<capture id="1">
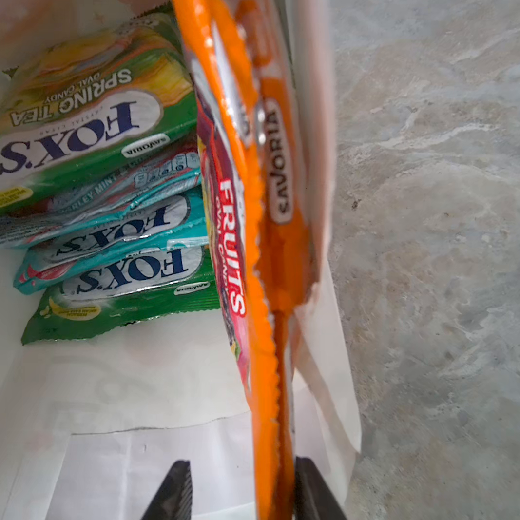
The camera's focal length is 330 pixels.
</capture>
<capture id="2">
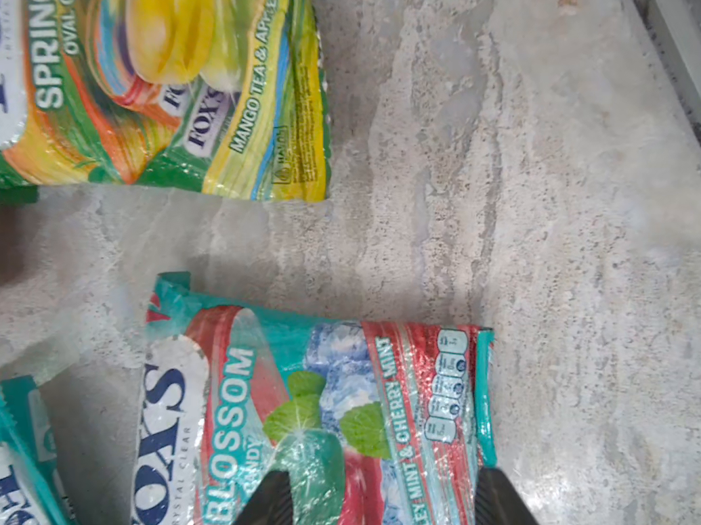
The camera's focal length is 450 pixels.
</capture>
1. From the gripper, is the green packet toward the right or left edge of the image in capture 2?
left
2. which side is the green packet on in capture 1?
left
